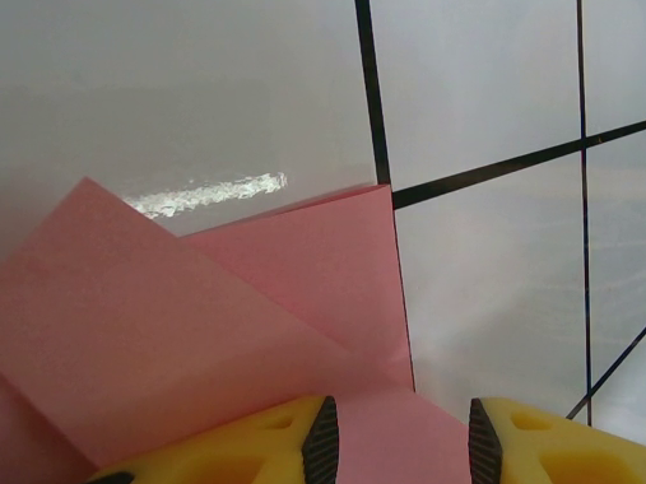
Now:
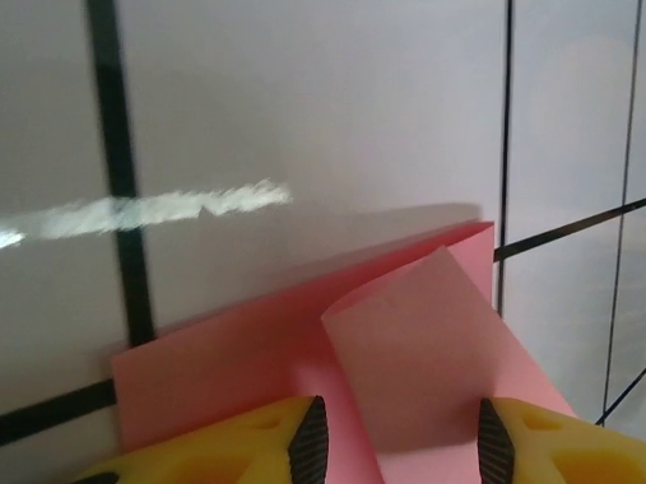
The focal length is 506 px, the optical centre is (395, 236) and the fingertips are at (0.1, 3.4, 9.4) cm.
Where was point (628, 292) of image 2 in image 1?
[606, 245]
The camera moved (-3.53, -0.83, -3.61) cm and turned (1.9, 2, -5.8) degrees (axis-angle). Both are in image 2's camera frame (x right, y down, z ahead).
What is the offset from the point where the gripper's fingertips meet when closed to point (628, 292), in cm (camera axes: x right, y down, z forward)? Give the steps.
Same point in image 1: (606, 245)
Lens distortion: small
With the camera's turn undone = (606, 245) rotated by (-1.9, -2, 5.8) degrees = (583, 282)
Parallax in x = 583 - 628 = -45 px
Pixels from centre = 583 - 395 = 188 px
Depth = (focal length * move right - pixels from centre * move ahead) / parallax = (506 * (-3.53) - 188 * (-3.61)) / (-45) = (-1786.18 - (-678.68)) / (-45) = -1107.5 / (-45) = 24.6 cm
Right of the camera = (x - centre x) * depth / focal length = (628 - 395) * 24.6 / 506 = 11.3 cm
Down from the camera = (y - centre y) * depth / focal length = (292 - 236) * 24.6 / 506 = 2.7 cm
From the fingertips = (right, down, depth) - fingertips = (11.3, 2.7, 24.6) - (0.1, 3.4, 9.4) = (11.2, -0.7, 15.2) cm
Between the fingers? no
